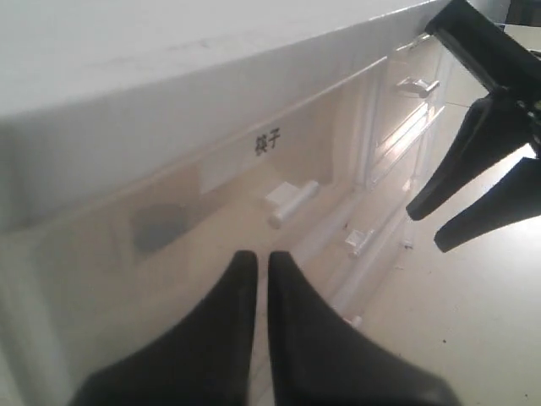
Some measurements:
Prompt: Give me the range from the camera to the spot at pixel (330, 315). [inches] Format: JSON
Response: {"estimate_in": 3.3}

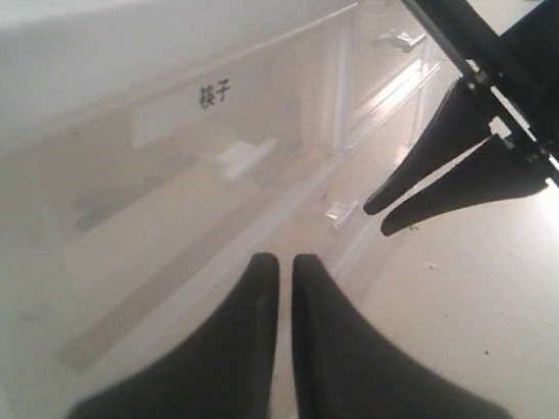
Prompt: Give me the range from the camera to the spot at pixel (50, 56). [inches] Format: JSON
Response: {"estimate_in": 2.6}

